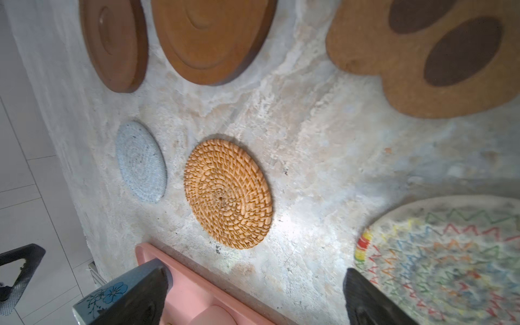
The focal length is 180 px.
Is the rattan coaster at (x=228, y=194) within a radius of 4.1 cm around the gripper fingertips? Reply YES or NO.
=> NO
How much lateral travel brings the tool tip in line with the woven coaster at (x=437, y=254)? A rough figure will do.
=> 11 cm right
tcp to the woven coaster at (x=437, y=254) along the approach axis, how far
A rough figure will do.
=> About 1 cm
